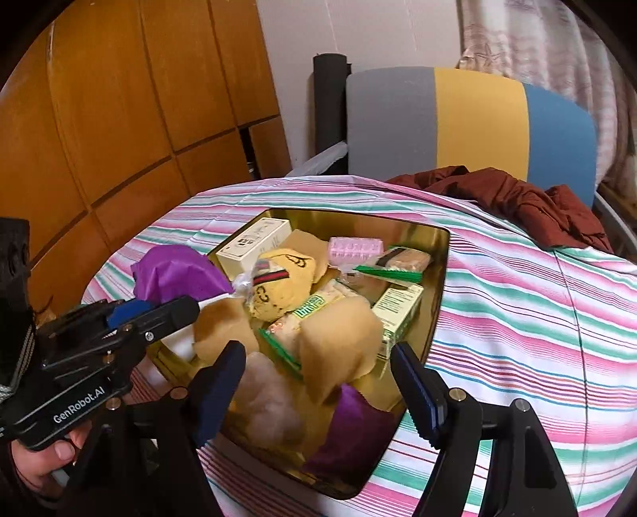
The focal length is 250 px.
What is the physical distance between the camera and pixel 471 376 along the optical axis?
0.560 feet

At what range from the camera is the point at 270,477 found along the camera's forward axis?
14.0cm

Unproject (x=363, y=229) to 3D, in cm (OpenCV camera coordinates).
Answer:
(6.1, -6.4, 31.6)

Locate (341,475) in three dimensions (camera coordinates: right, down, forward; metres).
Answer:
(0.015, 0.123, 0.116)

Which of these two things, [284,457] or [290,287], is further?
[290,287]

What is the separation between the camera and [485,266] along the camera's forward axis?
26.1cm

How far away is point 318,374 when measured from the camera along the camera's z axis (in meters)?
0.160

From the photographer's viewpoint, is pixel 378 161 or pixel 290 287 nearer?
pixel 290 287

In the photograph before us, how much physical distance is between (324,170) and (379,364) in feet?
2.447

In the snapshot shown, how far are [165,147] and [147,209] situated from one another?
0.798 feet

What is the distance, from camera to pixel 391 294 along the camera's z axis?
0.219 metres

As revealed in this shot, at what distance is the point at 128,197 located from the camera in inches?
24.26

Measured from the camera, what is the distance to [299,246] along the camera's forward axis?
303 mm

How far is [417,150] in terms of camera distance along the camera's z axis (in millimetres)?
794

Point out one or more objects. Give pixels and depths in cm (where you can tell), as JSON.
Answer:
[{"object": "gold tin", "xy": [440, 278]}, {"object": "striped tabletop", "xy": [517, 310], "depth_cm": 20.4}]

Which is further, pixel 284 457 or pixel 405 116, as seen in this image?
pixel 405 116

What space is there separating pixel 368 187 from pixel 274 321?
377 mm

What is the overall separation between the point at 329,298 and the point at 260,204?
367 millimetres
